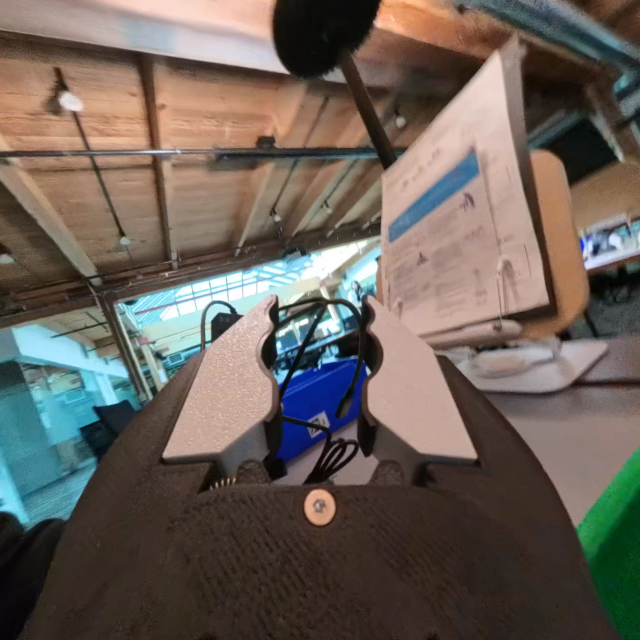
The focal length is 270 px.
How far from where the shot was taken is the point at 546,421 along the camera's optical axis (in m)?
0.284

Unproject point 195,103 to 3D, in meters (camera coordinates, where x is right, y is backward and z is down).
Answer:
(-1.213, -2.622, -2.114)

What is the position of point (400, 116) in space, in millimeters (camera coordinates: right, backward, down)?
(1133, -3762, -2847)

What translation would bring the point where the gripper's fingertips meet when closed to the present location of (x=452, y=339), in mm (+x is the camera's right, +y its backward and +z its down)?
(183, -218, 42)

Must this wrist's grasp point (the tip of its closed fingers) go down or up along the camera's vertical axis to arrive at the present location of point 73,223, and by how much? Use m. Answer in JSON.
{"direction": "up", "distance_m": 1.218}

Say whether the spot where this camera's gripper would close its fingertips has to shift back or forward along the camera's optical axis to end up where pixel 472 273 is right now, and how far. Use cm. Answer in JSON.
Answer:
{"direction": "forward", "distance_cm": 22.3}

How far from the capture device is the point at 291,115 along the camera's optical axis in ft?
9.412

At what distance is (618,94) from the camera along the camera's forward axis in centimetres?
447.8

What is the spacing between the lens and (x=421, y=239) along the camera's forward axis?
0.482 m

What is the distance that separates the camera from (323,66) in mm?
1027

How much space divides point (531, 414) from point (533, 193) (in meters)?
0.260

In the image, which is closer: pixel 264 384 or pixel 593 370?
pixel 264 384

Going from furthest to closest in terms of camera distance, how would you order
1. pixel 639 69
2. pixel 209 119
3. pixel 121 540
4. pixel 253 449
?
pixel 639 69
pixel 209 119
pixel 253 449
pixel 121 540

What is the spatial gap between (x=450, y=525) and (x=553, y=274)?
0.341m

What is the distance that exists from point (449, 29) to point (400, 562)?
140.19 inches

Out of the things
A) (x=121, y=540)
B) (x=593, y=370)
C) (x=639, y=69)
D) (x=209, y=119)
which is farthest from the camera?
(x=639, y=69)

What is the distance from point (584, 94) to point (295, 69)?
5.939 metres

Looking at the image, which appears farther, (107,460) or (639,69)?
(639,69)

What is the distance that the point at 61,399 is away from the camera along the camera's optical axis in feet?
15.762

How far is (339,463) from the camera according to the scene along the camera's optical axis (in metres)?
0.367

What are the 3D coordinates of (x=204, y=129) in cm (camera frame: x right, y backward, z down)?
(-125.7, -293.0, -207.5)

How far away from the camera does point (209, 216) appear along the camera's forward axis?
4503 millimetres

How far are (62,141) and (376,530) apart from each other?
12.359ft

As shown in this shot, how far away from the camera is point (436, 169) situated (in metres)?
0.484

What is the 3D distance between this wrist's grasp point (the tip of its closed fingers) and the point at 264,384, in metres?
0.082

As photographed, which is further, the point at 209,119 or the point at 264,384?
the point at 209,119

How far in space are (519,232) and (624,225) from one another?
1531mm
